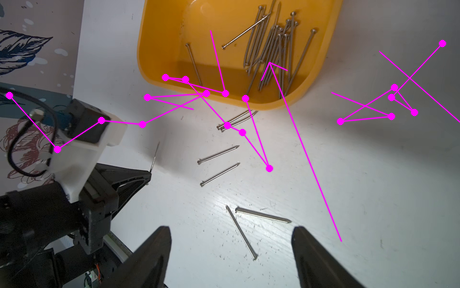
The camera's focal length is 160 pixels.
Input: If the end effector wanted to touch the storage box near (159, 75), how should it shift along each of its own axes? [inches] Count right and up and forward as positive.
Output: [-4.3, 2.5, 7.9]
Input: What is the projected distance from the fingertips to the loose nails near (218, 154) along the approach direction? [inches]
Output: 5.9
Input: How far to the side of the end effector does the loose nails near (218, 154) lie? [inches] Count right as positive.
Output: -0.8
